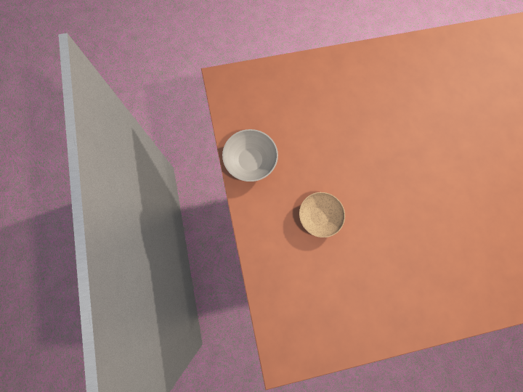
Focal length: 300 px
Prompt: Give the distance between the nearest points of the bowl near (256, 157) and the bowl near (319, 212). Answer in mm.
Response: about 111 mm

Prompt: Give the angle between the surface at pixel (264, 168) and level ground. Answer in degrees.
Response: about 39°

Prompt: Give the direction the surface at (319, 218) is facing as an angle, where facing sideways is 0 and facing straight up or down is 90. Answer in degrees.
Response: about 90°

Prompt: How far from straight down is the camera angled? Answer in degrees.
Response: about 14°

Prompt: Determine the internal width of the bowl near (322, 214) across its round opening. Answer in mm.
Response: about 114 mm

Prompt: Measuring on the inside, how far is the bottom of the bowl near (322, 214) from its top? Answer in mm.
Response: about 27 mm

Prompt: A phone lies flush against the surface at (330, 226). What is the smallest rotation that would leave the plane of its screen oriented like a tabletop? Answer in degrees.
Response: about 32°

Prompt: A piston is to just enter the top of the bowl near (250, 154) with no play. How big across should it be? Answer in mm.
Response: about 140 mm

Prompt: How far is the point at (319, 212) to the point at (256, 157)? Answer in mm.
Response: about 229 mm

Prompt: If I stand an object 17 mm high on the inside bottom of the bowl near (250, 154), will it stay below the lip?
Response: yes

